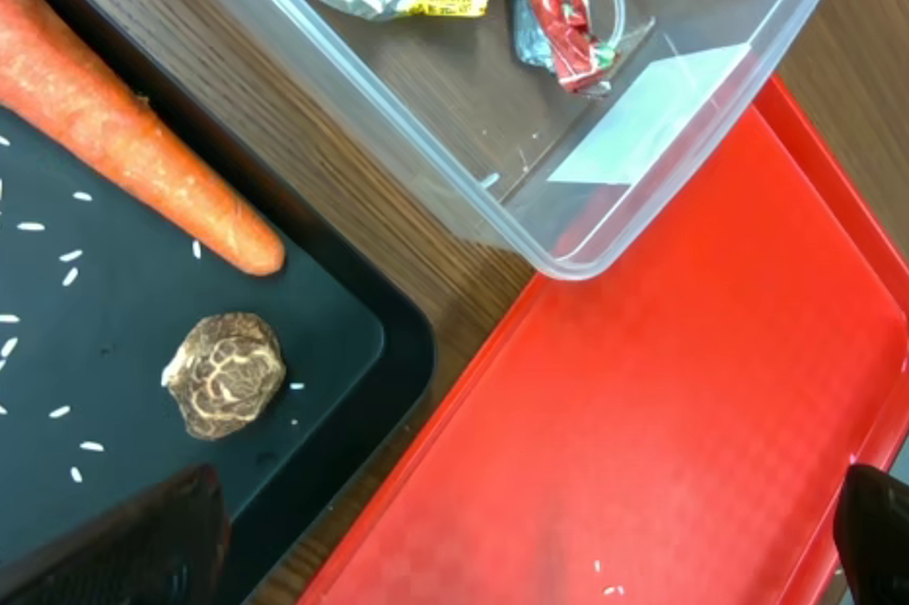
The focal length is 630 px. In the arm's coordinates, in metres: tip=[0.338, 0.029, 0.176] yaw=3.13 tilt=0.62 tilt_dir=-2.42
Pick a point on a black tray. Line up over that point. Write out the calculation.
Black tray: pixel (0, 498)
Spot straight below the gripper: (322, 331)
Gap right in the image ≈ -0.107 m
Gap up in the image ≈ -0.051 m
Image right, in the arm's axes = (cos(yaw), sin(yaw)) = (cos(3.13), sin(3.13)) = (-1.000, 0.012)
Image up, in the arm's axes = (-sin(yaw), cos(yaw)) = (-0.012, -1.000)
Move = gap right × image right + gap up × image up = -0.107 × (-1.000, 0.012) + (-0.051) × (-0.012, -1.000) = (0.108, 0.050) m
Goal = tip + move = (0.338, 0.029) + (0.108, 0.050) = (0.446, 0.079) m
Distance to move = √(0.108² + 0.050²) = 0.119 m
Lined up before the move (within 0.02 m)? 0.119 ≥ 0.02, so no
